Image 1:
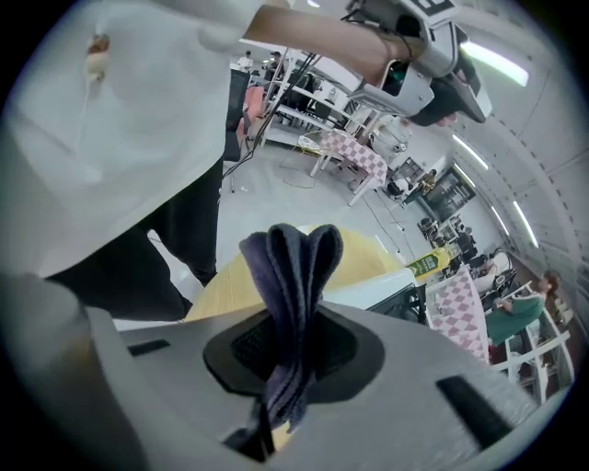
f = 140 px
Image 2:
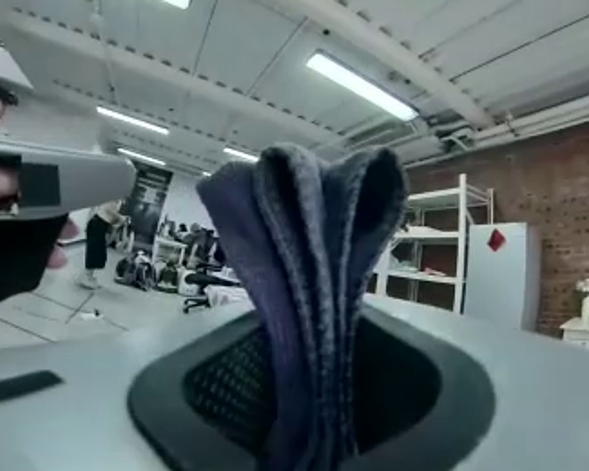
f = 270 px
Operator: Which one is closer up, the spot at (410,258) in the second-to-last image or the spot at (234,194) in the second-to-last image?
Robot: the spot at (234,194) in the second-to-last image
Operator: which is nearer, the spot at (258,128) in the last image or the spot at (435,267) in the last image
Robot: the spot at (435,267) in the last image
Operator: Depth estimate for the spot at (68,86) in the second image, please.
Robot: about 368 cm
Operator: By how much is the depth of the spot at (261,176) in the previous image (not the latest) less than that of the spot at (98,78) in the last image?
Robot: 175 cm
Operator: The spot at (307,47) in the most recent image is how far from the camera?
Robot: about 213 cm
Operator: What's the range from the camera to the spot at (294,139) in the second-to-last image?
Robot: about 225 cm
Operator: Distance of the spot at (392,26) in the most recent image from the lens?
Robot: about 165 cm
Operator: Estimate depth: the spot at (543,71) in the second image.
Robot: about 161 cm
